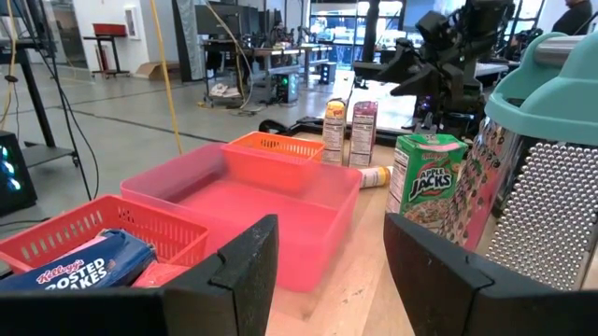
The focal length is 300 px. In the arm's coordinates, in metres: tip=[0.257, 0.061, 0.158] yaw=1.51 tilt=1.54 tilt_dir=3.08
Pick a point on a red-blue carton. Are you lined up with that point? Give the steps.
Red-blue carton: pixel (85, 266)
Spot straight below the gripper: below the picture
Offset right in the picture: about -0.114 m
Offset up in the picture: about 0.023 m
Picture right, in the arm's axes = (cos(yaw), sin(yaw)) = (cos(1.51), sin(1.51)) = (0.061, 0.998)
Picture up, in the arm's axes = (-sin(yaw), cos(yaw)) = (-0.998, 0.061)
Move = offset right * picture right + offset up * picture up = -0.114 * (0.061, 0.998) + 0.023 * (-0.998, 0.061) = (-0.030, -0.112) m
New position = tip + move = (0.257, 0.061) + (-0.030, -0.112) = (0.227, -0.051) m
Distance to move = sqrt((-0.030)^2 + (-0.112)^2) = 0.116 m
Lined up (within 0.02 m)? 0.116 >= 0.02, so no
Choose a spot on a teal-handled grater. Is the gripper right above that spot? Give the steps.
Teal-handled grater: pixel (537, 188)
Spot straight below the gripper: below the picture
Offset right in the picture: about 0.157 m
Offset up in the picture: about 0.099 m
Picture right, in the arm's axes = (cos(yaw), sin(yaw)) = (cos(1.51), sin(1.51)) = (0.061, 0.998)
Picture up, in the arm's axes = (-sin(yaw), cos(yaw)) = (-0.998, 0.061)
Move = offset right * picture right + offset up * picture up = 0.157 * (0.061, 0.998) + 0.099 * (-0.998, 0.061) = (-0.089, 0.163) m
New position = tip + move = (0.257, 0.061) + (-0.089, 0.163) = (0.168, 0.224) m
Distance to move = sqrt((-0.089)^2 + 0.163^2) = 0.186 m
Lined up (within 0.02 m)? 0.186 >= 0.02, so no
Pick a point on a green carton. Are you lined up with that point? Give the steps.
Green carton: pixel (425, 182)
Spot straight below the gripper: below the picture
Offset right in the picture: about 0.145 m
Offset up in the picture: about 0.248 m
Picture right, in the arm's axes = (cos(yaw), sin(yaw)) = (cos(1.51), sin(1.51)) = (0.061, 0.998)
Picture up, in the arm's axes = (-sin(yaw), cos(yaw)) = (-0.998, 0.061)
Move = offset right * picture right + offset up * picture up = 0.145 * (0.061, 0.998) + 0.248 * (-0.998, 0.061) = (-0.239, 0.160) m
New position = tip + move = (0.257, 0.061) + (-0.239, 0.160) = (0.018, 0.221) m
Distance to move = sqrt((-0.239)^2 + 0.160^2) = 0.288 m
Lined up (within 0.02 m)? 0.288 >= 0.02, so no
